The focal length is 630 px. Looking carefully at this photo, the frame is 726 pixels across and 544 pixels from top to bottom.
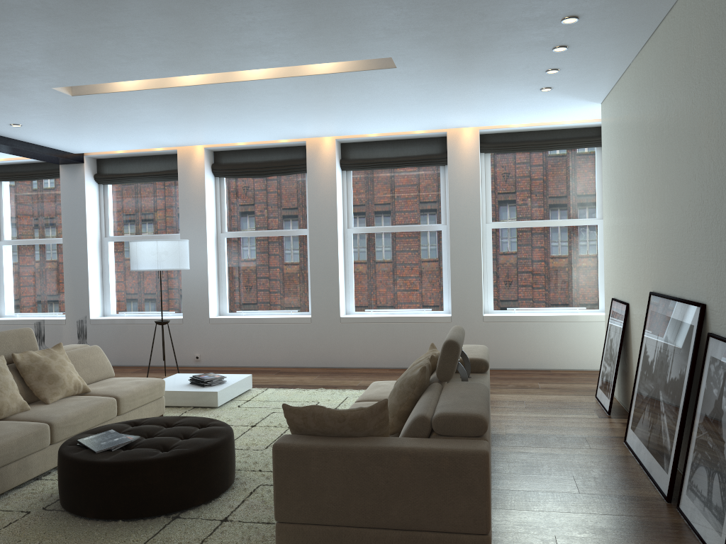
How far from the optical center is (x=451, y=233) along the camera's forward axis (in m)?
7.92

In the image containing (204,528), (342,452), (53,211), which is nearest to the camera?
(342,452)

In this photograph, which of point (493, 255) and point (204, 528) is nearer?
point (204, 528)

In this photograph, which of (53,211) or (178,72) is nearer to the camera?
(178,72)

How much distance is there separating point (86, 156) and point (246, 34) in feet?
18.5

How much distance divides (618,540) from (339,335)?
211 inches

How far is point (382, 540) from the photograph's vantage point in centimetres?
284

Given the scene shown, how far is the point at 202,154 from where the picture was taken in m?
8.57

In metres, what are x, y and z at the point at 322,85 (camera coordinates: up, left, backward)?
(1.67, 0.36, -5.62)

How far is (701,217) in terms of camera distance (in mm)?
3564

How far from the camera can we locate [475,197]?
785 cm

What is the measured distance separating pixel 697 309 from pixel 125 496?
3385 mm

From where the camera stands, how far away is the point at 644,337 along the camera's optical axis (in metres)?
4.63

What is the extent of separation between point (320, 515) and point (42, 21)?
11.3ft

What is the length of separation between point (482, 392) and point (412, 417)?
55 cm

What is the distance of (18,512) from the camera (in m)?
3.64

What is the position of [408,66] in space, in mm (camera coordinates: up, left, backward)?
(1679, -374, -5142)

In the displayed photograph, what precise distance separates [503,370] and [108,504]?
17.5 feet

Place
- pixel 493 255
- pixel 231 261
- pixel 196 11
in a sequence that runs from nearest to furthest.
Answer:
pixel 196 11, pixel 493 255, pixel 231 261

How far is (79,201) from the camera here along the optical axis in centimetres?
895

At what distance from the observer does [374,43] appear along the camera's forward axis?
4555 mm

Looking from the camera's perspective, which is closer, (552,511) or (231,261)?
(552,511)

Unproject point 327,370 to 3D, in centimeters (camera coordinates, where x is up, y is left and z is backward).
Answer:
(-127, 46, -815)
